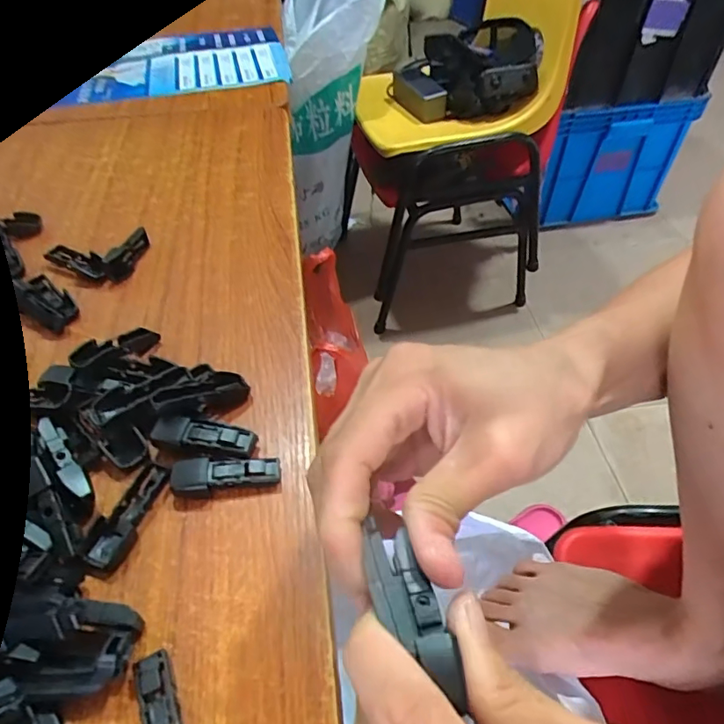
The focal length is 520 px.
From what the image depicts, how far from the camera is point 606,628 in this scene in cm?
35.1

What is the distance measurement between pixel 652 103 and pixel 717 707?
1.285m

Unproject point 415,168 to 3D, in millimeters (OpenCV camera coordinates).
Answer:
(91, -333, 890)

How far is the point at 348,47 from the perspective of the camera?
0.928m

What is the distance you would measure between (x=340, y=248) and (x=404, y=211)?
468mm

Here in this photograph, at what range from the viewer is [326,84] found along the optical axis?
37.43 inches

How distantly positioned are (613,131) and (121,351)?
4.301 ft

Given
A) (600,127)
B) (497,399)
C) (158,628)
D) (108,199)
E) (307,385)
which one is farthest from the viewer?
(600,127)

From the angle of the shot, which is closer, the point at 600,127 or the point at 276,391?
the point at 276,391

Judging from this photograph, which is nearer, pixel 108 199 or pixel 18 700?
pixel 18 700

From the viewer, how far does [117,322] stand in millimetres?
333

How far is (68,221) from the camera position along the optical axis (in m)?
0.412

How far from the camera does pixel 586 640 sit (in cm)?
35.2

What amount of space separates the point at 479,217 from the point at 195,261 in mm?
1206

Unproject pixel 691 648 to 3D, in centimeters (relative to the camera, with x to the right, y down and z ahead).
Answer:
(20.7, 18.0, 32.5)

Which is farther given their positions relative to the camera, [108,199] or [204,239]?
[108,199]

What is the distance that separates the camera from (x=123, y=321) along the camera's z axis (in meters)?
0.332

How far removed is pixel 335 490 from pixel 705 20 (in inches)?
56.67

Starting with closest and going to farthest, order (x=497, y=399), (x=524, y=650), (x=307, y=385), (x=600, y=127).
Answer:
1. (x=497, y=399)
2. (x=307, y=385)
3. (x=524, y=650)
4. (x=600, y=127)

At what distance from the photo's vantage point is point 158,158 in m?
0.474

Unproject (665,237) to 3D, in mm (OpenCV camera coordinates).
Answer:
(827, -339, 1407)

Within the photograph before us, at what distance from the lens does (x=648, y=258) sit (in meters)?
1.398

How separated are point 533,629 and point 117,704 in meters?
0.288
